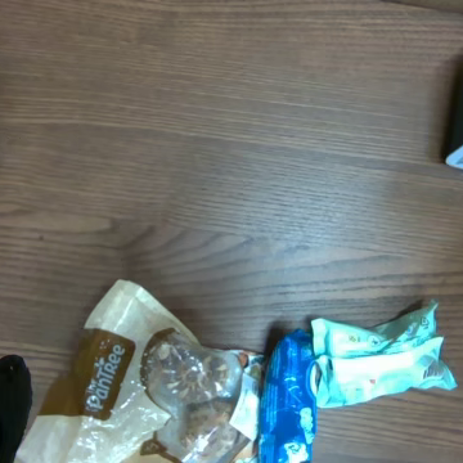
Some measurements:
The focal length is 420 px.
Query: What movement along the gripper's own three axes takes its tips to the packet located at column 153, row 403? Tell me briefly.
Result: Move the gripper 3.0 inches to the left, 8.3 inches down and 7.1 inches forward.
